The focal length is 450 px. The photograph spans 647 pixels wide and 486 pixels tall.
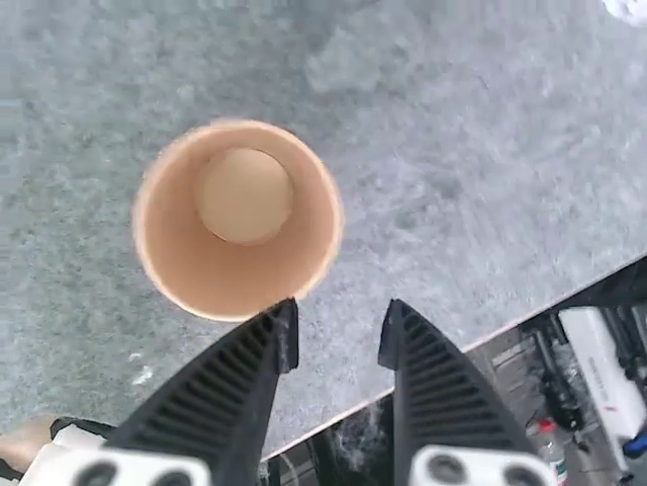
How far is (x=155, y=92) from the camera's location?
0.753ft

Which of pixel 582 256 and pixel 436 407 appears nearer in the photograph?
pixel 436 407

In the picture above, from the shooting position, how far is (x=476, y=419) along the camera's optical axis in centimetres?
8.9

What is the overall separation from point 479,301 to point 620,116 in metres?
0.138

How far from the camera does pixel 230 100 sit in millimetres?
236

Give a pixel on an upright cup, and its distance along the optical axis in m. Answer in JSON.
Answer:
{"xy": [238, 218], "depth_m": 0.243}

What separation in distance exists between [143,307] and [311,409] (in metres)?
0.119

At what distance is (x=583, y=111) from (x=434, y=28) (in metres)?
0.104

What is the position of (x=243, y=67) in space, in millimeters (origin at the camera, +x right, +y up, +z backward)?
(-46, 90, -234)

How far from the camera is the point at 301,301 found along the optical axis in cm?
26.7

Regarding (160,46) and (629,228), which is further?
(629,228)

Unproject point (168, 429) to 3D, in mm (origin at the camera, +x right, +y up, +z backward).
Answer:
(-30, -34, -84)

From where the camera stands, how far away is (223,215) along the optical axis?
24.2 centimetres

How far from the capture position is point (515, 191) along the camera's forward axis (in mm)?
274

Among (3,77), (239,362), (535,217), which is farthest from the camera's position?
(535,217)

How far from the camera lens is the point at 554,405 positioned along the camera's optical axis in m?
1.083

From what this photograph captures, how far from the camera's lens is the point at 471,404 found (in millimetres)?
92

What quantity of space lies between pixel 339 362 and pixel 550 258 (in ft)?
0.483
